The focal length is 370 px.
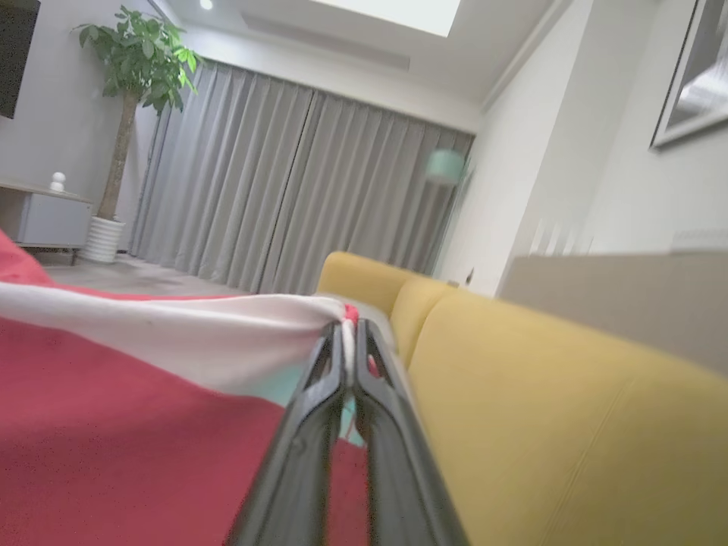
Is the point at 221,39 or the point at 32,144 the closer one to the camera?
the point at 32,144

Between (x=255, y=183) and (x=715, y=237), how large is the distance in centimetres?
352.2

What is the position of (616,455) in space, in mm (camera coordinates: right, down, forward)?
(289, 208, 419)

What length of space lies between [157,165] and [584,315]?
391.8 cm

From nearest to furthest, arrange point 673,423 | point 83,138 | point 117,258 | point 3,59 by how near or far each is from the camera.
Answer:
point 673,423 < point 3,59 < point 83,138 < point 117,258

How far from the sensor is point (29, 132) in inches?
94.22

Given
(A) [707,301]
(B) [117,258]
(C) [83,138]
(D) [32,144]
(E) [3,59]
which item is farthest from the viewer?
(B) [117,258]

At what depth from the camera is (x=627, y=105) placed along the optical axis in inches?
67.88

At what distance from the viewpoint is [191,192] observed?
145.50 inches

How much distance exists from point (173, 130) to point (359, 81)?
1867 mm

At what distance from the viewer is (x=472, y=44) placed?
9.551ft

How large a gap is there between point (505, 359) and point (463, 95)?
3491mm

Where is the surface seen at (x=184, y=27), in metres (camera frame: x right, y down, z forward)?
(-1.710, -2.340, 3.618)

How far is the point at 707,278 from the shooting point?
0.71 meters

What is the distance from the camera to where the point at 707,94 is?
3.995 ft

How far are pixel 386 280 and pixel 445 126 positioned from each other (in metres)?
1.76

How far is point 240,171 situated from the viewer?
3694 mm

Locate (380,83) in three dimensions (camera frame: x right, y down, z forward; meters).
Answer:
(0.146, -1.743, 3.609)

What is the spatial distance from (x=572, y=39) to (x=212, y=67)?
3.16 metres

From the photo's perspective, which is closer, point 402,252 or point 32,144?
point 32,144

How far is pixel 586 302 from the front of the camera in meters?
1.07

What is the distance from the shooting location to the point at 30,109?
2.36 metres

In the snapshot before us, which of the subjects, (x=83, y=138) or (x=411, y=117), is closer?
(x=83, y=138)
